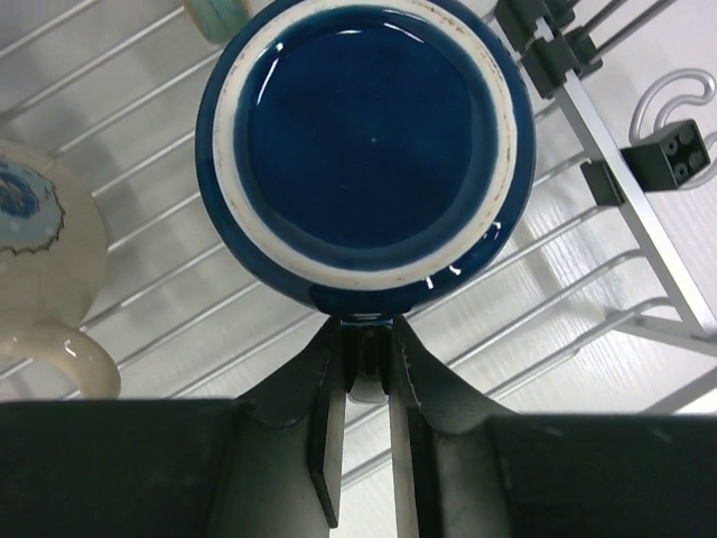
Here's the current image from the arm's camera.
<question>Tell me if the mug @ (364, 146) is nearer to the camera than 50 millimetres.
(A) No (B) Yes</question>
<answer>(A) No</answer>
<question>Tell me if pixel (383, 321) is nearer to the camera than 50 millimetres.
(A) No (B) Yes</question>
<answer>(A) No</answer>
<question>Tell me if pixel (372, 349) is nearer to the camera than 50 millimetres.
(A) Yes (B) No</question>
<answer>(B) No</answer>
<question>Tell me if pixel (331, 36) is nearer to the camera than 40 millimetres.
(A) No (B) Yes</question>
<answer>(A) No</answer>
